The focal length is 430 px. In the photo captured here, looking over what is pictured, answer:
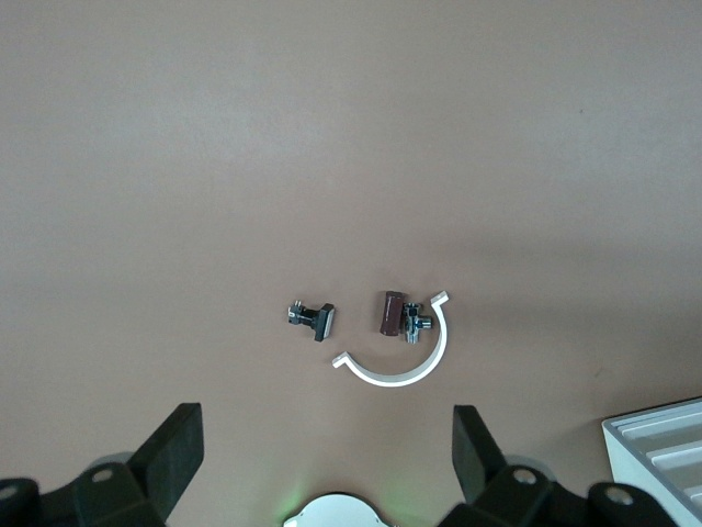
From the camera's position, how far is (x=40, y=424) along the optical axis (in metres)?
0.694

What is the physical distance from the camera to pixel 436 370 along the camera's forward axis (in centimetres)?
65.1

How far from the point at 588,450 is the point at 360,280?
1.501ft

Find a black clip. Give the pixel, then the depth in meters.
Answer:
(312, 320), 0.618 meters

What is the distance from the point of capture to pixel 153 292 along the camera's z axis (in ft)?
2.099

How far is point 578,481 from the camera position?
2.242ft

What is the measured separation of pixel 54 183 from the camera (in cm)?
61.0

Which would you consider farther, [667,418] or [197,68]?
[667,418]

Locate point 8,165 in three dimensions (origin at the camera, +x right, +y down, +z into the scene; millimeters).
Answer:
(-498, -148, 607)

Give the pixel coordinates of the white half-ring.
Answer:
(405, 379)

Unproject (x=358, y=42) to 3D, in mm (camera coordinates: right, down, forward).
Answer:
(5, -297, 556)

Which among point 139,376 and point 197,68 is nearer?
point 197,68

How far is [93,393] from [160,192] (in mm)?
349

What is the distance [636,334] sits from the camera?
630mm

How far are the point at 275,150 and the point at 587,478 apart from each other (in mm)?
705

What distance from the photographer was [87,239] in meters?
0.626

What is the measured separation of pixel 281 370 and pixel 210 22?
50.0 centimetres

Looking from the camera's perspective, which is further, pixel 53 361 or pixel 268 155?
pixel 53 361

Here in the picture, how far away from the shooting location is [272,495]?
70.9 cm
